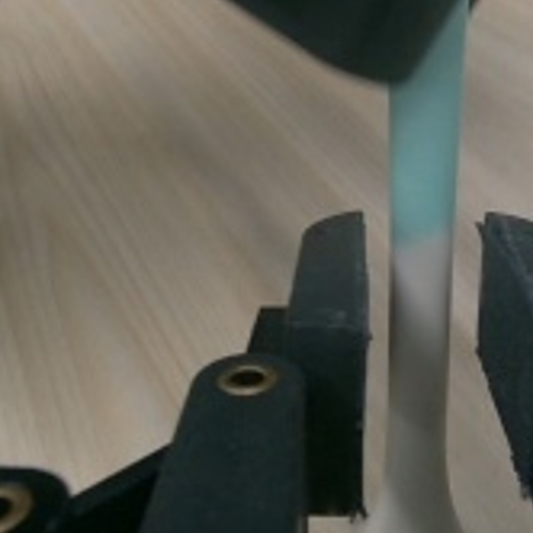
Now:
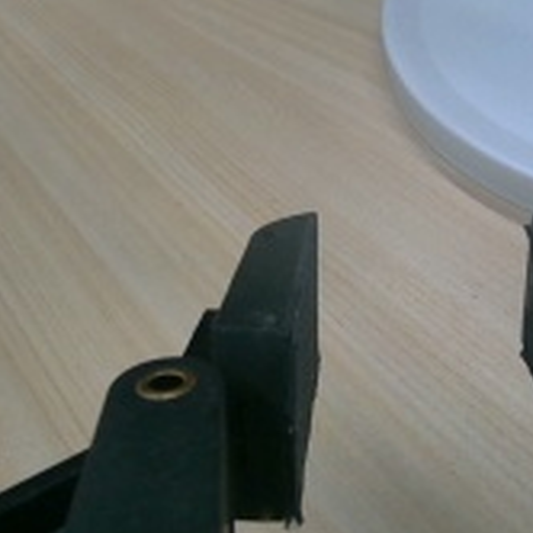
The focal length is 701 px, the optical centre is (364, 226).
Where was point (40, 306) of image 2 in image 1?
[170, 284]
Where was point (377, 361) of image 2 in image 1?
out of view
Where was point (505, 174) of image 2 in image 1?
out of view
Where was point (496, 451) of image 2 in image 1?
out of view
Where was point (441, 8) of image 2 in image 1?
out of view
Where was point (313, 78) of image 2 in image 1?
[472, 51]
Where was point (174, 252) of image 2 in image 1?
hidden
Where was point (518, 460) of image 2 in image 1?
out of view
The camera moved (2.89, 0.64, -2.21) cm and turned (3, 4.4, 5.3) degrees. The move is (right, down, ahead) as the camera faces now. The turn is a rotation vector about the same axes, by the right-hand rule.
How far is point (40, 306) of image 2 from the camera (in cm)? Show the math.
In image 1: (170, 284)
Lens distortion: small
Corrected for the turn = (170, 284) rotated by (-3, -4.4, -5.3) degrees = (117, 344)
Disparity in x = 117 − 40 = 77 px
Pixels from centre = 117 − 364 = -247 px
Depth = (focal length × move right − pixels from centre × move ahead) ÷ disparity = (701 × 2.89 − (-247) × (-2.21)) ÷ 77 = (2025.89 − 545.87) ÷ 77 = 1480.02 ÷ 77 = 19.2 cm
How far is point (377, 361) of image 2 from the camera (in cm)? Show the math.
In image 1: out of view, so can't triangulate
Depth by eye ≈ 16.1 cm
